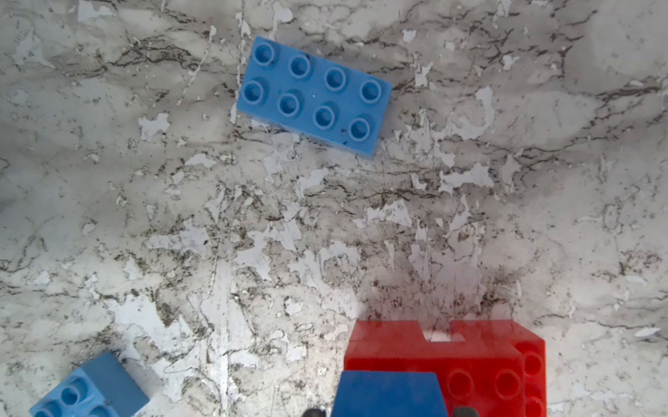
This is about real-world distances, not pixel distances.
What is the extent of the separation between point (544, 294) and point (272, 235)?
13.9 cm

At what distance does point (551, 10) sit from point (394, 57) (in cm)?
7.9

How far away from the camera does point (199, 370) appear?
0.193m

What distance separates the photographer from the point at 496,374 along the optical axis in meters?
0.113

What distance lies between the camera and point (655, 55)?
16.3 centimetres

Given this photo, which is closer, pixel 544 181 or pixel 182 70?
pixel 544 181

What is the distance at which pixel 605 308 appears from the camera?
16.5 centimetres

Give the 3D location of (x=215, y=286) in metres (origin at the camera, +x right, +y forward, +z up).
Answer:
(-0.058, 0.191, -0.037)

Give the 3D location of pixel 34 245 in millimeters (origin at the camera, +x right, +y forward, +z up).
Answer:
(-148, 203, -18)

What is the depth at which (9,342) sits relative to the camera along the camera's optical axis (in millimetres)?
205

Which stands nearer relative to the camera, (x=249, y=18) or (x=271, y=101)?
(x=271, y=101)

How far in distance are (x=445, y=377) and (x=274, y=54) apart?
0.456 feet

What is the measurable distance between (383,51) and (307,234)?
92mm

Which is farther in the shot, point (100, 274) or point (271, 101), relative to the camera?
point (100, 274)

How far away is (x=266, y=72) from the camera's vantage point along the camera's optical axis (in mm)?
169

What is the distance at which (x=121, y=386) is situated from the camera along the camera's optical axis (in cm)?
18.9

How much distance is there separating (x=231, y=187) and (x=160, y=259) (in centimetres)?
4.9

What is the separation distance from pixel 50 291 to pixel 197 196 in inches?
3.45

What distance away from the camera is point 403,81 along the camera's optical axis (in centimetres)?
18.0

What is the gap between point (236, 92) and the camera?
190 millimetres

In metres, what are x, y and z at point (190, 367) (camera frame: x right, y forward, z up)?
(-0.072, 0.193, -0.076)
